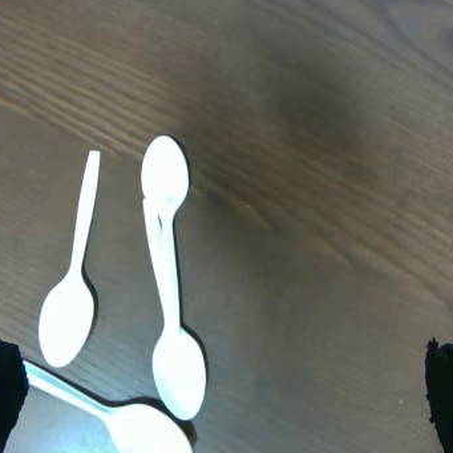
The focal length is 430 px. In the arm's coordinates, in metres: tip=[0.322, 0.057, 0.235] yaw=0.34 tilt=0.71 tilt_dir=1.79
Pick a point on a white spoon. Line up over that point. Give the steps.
White spoon: at (178, 354)
Going straight down, the gripper lands at: (186, 337)
Gap right in the picture ≈ -0.006 m
Gap up in the picture ≈ -0.012 m
Picture right, in the arm's axes = (cos(yaw), sin(yaw)) = (cos(0.34), sin(0.34)) = (0.943, 0.333)
Picture up, in the arm's axes = (-sin(yaw), cos(yaw)) = (-0.333, 0.943)
Move = gap right · picture right + gap up · picture up = -0.006 · (0.943, 0.333) + (-0.012) · (-0.333, 0.943) = (-0.002, -0.013) m
Target = tip + move = (0.322, 0.057) + (-0.002, -0.013) = (0.320, 0.044) m
Length of the move = √((-0.002)² + (-0.013)²) = 0.013 m
Lined up before the move (within 0.02 m)? 0.013 < 0.02, so yes
